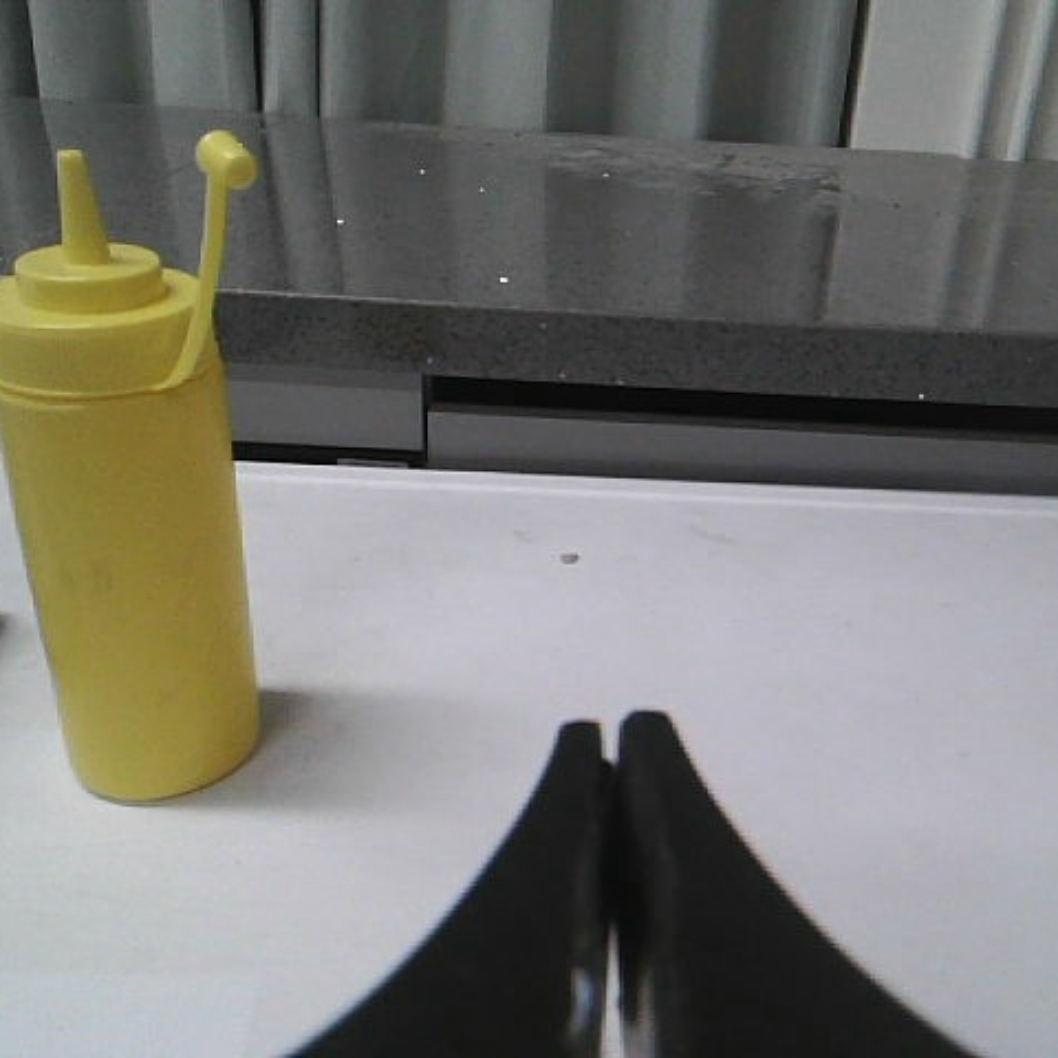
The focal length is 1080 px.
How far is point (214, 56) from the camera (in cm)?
105.0
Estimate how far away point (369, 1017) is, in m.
0.064
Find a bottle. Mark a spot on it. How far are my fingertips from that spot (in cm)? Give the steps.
Where the fingertips would meet: at (641, 801), depth ≈ 11.7 cm
Bottle: at (102, 364), depth ≈ 29.4 cm
Forward = object depth - fingertip depth = 29.4 - 11.7 = 17.7 cm
Right of the fingertips ≈ -14.0 cm
Down from the fingertips ≈ -6.9 cm
Total distance = √(forward² + right² + down²) = √(17.7² + (-14.0)² + (-6.9)²) = 23.6 cm
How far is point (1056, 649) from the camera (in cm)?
47.2
